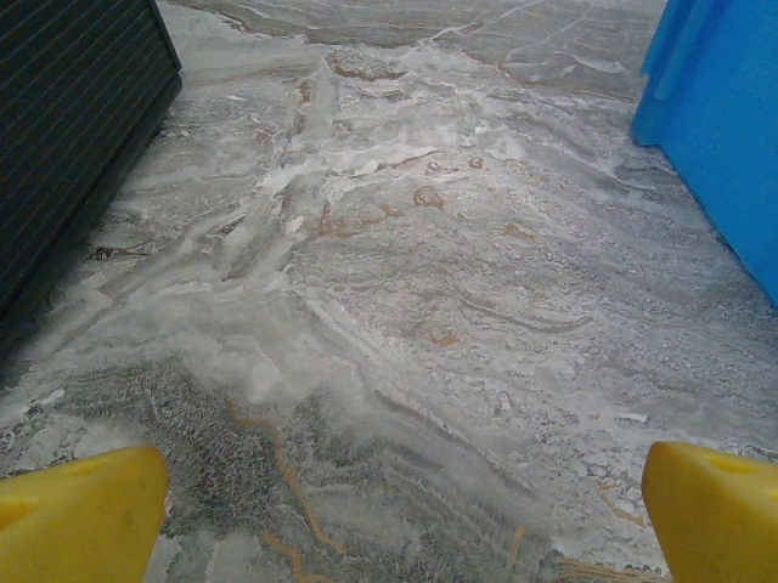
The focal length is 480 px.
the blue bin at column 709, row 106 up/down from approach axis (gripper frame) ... up: 0.057 m
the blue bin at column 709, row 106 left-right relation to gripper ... right
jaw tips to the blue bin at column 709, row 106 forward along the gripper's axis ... 0.140 m
